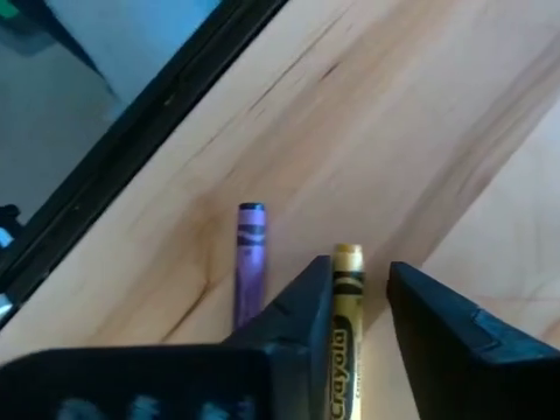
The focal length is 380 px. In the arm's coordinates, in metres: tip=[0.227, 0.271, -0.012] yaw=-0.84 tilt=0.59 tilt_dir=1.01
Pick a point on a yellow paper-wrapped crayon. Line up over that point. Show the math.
Yellow paper-wrapped crayon: at (347, 306)
Where the gripper would land: (373, 274)
Offset right in the picture: about -0.007 m
Offset up in the picture: about -0.008 m
Picture right, in the arm's axes = (cos(yaw), sin(yaw)) = (cos(-0.84), sin(-0.84)) = (0.667, -0.745)
Picture up, in the arm's axes = (-sin(yaw), cos(yaw)) = (0.745, 0.667)
Move = offset right * picture right + offset up * picture up = -0.007 * (0.667, -0.745) + (-0.008) * (0.745, 0.667) = (-0.011, 0.000) m
New position = tip + move = (0.227, 0.271) + (-0.011, 0.000) = (0.216, 0.271) m
Length of the move = sqrt((-0.011)^2 + 0.000^2) = 0.011 m
Already lined up (within 0.02 m)? 0.011 < 0.02, so yes
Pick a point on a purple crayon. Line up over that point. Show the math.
Purple crayon: at (250, 259)
Where the gripper would land: (373, 274)
Offset right in the picture: about -0.037 m
Offset up in the picture: about 0.005 m
Picture right, in the arm's axes = (cos(yaw), sin(yaw)) = (cos(-0.84), sin(-0.84)) = (0.667, -0.745)
Picture up, in the arm's axes = (-sin(yaw), cos(yaw)) = (0.745, 0.667)
Move = offset right * picture right + offset up * picture up = -0.037 * (0.667, -0.745) + 0.005 * (0.745, 0.667) = (-0.021, 0.031) m
New position = tip + move = (0.227, 0.271) + (-0.021, 0.031) = (0.206, 0.302) m
Length of the move = sqrt((-0.021)^2 + 0.031^2) = 0.037 m
Already lined up (within 0.02 m)? 0.037 >= 0.02, so no
